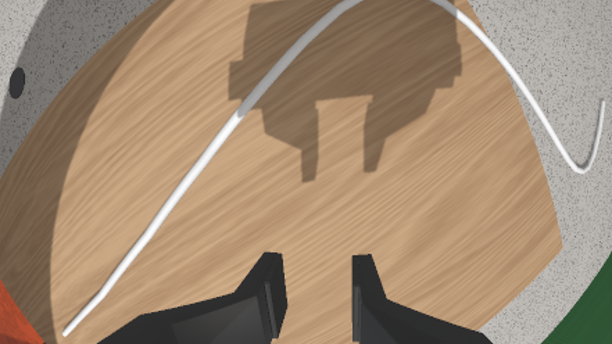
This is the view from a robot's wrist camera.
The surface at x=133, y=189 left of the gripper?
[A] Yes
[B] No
[A] Yes
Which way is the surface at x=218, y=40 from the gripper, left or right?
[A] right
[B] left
[B] left
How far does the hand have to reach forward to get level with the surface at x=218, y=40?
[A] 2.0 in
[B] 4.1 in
[A] 2.0 in
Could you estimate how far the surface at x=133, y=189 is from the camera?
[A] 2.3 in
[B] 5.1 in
[B] 5.1 in
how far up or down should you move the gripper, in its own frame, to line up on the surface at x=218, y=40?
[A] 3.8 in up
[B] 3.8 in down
[A] 3.8 in up
